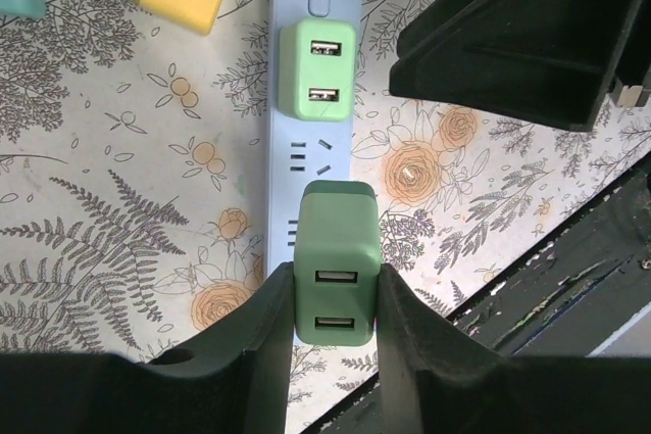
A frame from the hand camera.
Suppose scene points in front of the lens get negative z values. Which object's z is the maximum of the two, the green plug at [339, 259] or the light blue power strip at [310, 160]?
the green plug
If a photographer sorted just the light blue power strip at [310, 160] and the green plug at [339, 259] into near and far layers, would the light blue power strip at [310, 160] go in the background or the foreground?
the background
